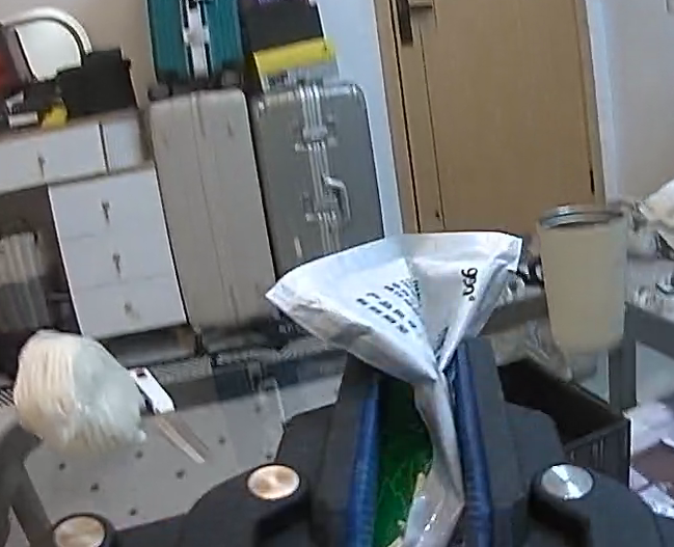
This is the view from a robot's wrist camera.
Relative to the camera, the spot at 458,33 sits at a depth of 2.30 m.
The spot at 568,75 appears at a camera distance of 2.44 m.
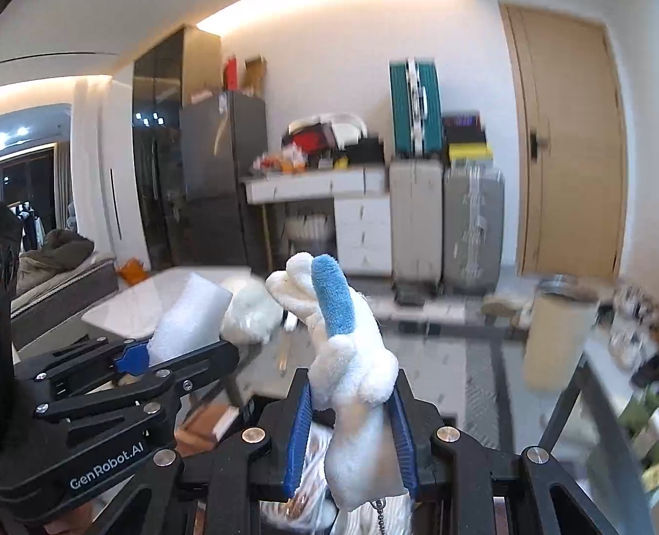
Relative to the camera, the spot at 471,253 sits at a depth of 1.52 m.
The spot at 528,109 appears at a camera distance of 1.51 m.
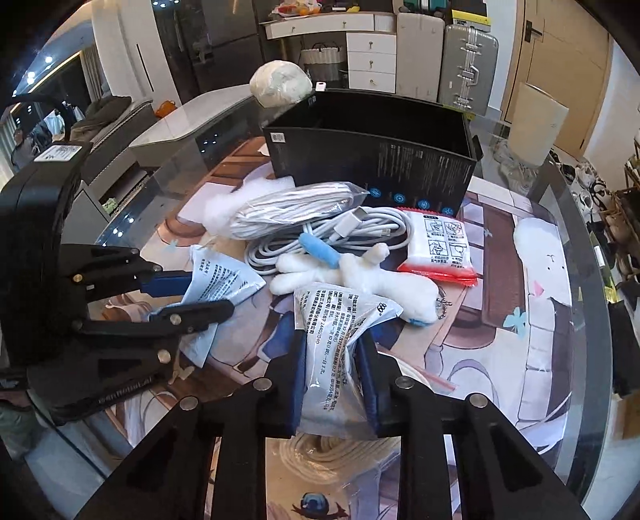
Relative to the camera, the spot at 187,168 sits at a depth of 0.30 m.
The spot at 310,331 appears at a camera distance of 0.11 m.
